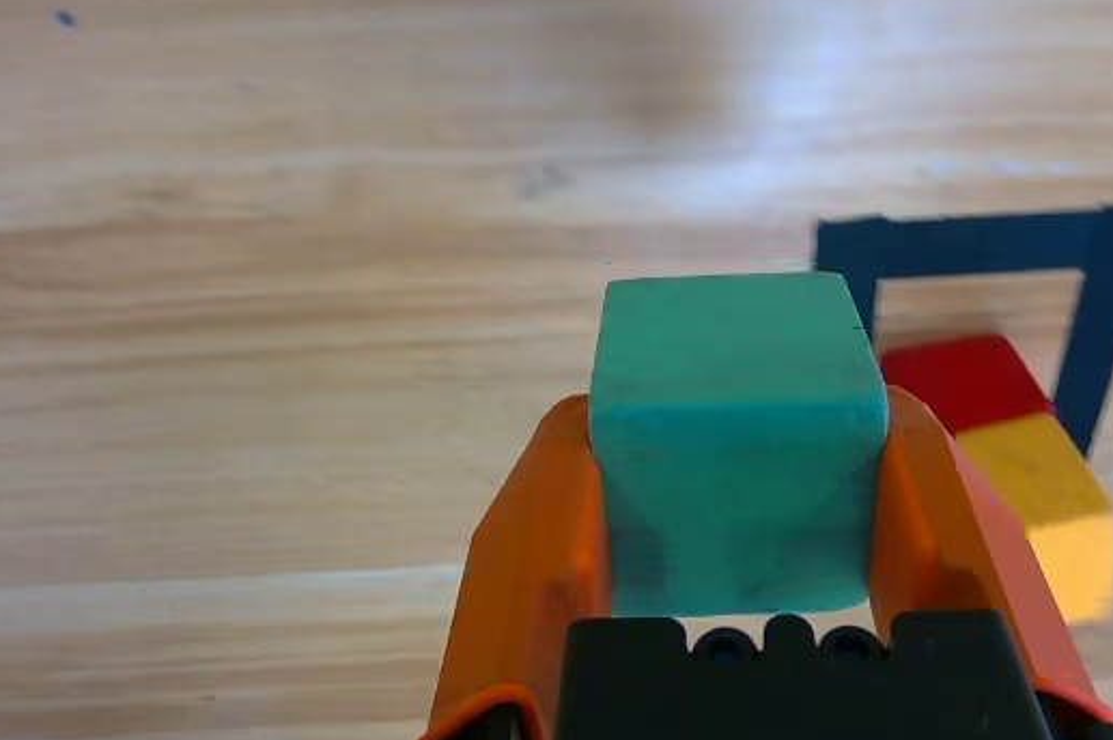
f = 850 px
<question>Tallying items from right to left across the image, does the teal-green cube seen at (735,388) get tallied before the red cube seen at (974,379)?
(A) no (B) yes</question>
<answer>(A) no</answer>
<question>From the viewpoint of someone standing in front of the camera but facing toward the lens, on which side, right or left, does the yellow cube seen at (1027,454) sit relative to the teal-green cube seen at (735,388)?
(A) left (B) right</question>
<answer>(A) left</answer>
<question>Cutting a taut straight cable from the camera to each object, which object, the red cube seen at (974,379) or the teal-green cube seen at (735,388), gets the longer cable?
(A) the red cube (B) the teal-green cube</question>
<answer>(A) the red cube</answer>
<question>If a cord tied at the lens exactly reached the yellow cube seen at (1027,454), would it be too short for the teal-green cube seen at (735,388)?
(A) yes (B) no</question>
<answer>(B) no</answer>
